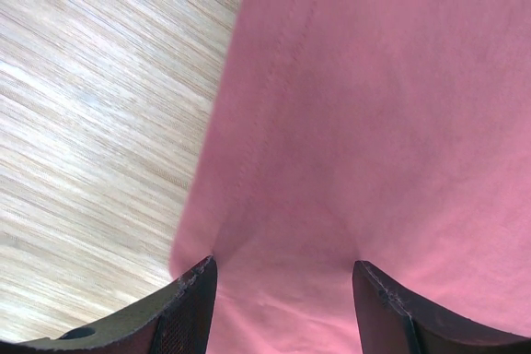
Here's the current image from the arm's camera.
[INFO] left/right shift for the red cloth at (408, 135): Right by 0.046 m.
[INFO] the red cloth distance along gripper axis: 0.031 m.
